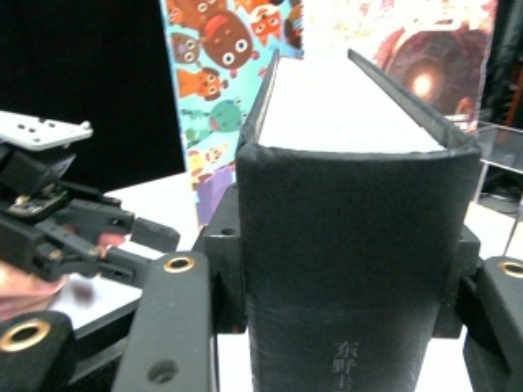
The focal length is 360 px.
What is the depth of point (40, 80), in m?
0.877
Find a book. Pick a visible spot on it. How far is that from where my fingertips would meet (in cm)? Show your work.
Where the fingertips would meet: pixel (324, 216), depth ≈ 11.2 cm
Book: pixel (353, 204), depth ≈ 5.9 cm
Ahead = object depth − fingertip depth = 5.9 − 11.2 = -5.3 cm
Right of the fingertips ≈ 0.1 cm
Down from the fingertips ≈ -0.5 cm
Distance = √(ahead² + right² + down²) = √((-5.3)² + 0.1² + (-0.5)²) = 5.3 cm
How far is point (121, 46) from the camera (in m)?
0.979
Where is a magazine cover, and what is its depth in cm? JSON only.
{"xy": [226, 35], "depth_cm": 29.4}
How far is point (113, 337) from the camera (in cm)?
6.8
